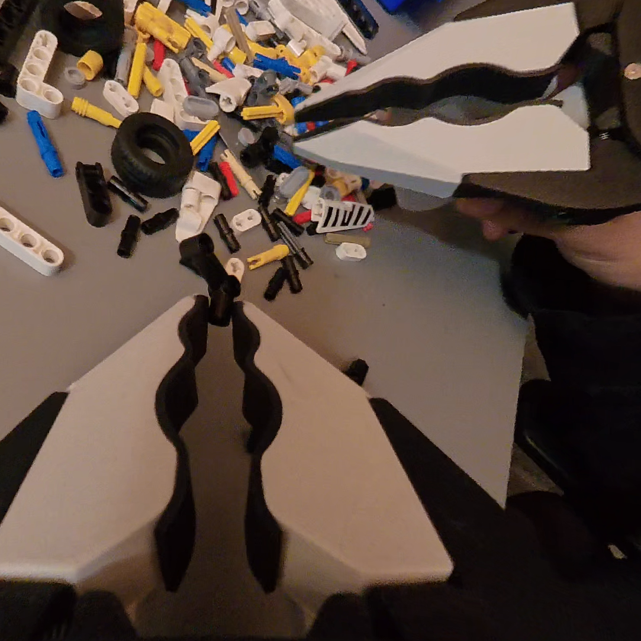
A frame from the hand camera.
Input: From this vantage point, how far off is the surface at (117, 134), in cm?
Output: 16.6 cm.
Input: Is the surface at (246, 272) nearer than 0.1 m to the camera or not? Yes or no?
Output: No.
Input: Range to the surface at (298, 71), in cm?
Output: 24.6 cm.
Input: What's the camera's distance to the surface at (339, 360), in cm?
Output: 21.1 cm.
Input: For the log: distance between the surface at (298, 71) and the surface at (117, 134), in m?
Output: 0.114 m.
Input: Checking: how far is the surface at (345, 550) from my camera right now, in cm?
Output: 6.7 cm.
